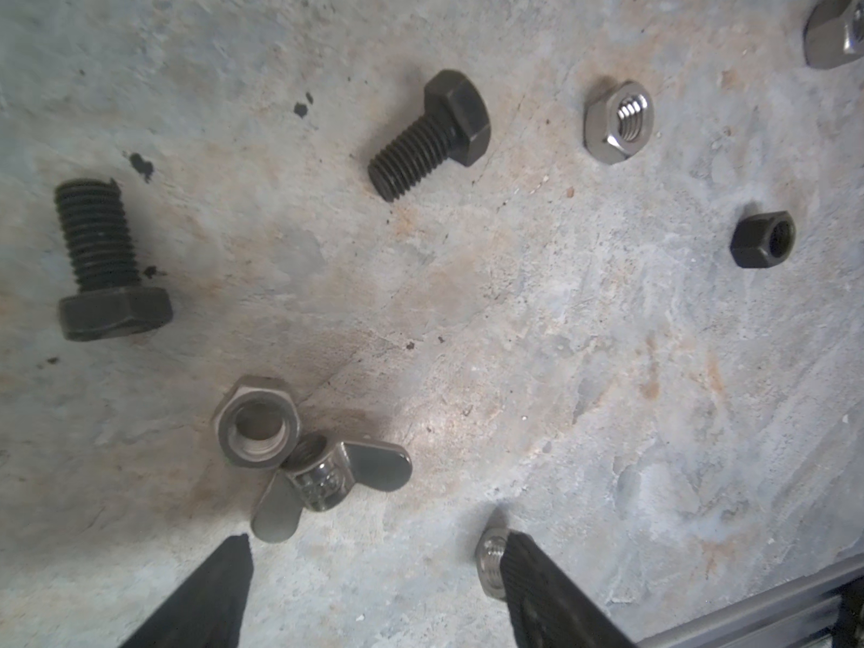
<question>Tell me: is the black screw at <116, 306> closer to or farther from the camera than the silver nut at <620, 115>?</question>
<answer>closer</answer>
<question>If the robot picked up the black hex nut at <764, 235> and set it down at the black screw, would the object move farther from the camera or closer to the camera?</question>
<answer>closer</answer>
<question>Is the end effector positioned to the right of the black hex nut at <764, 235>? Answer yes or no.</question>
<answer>no</answer>
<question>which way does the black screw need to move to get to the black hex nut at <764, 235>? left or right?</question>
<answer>right</answer>
